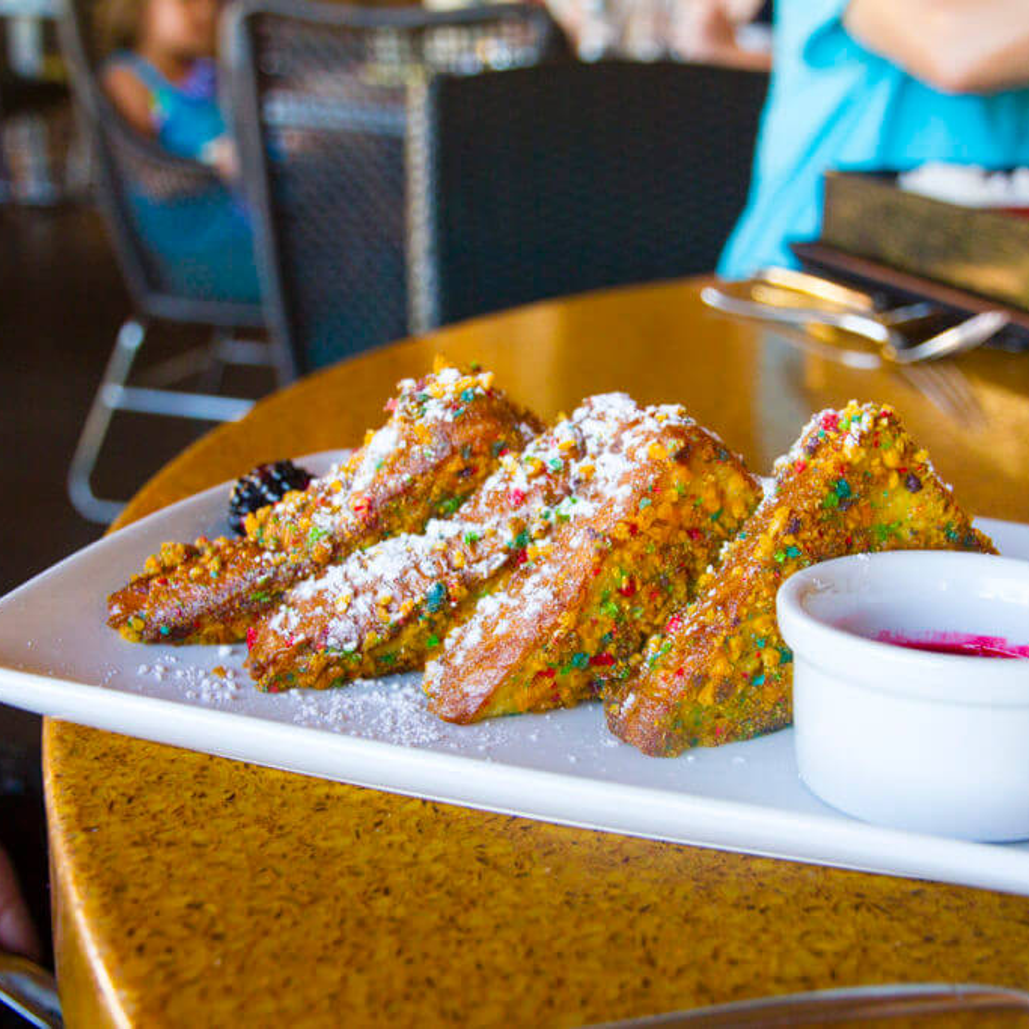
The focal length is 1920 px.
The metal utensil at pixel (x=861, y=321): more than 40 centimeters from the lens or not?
Yes.

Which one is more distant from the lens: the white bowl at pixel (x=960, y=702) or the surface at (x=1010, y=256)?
The surface at (x=1010, y=256).

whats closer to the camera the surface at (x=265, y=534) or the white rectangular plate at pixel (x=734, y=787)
The white rectangular plate at pixel (x=734, y=787).

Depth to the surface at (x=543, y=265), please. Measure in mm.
1186 millimeters.

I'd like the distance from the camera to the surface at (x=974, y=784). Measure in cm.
45.0 centimeters.

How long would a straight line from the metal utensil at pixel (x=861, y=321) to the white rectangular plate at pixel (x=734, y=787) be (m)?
0.439 meters.

